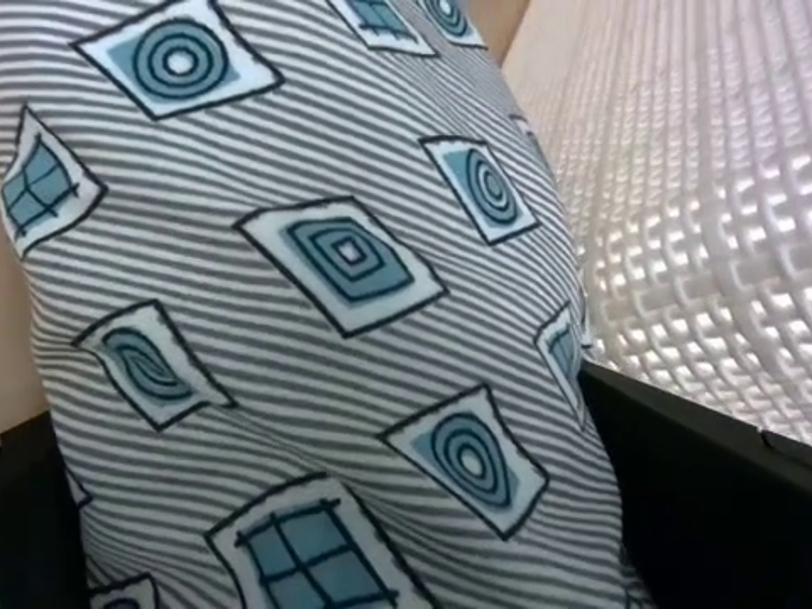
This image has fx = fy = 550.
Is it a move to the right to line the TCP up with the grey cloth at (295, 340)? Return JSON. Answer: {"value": false}
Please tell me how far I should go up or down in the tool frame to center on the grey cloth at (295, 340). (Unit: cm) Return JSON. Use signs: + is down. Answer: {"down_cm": -2.7}
